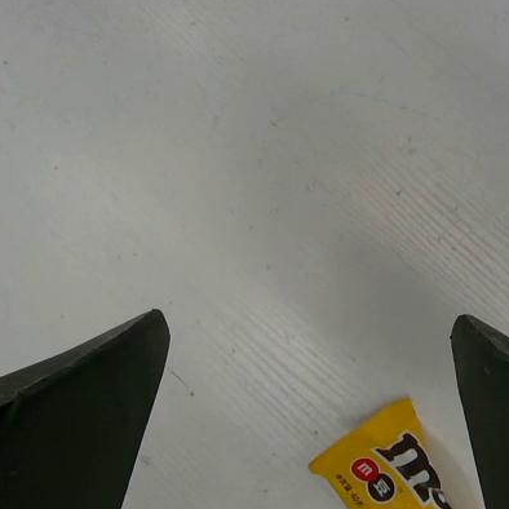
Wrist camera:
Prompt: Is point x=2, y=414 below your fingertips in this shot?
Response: yes

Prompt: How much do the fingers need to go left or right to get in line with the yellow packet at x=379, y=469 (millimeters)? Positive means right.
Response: 29

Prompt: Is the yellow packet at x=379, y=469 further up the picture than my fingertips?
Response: no

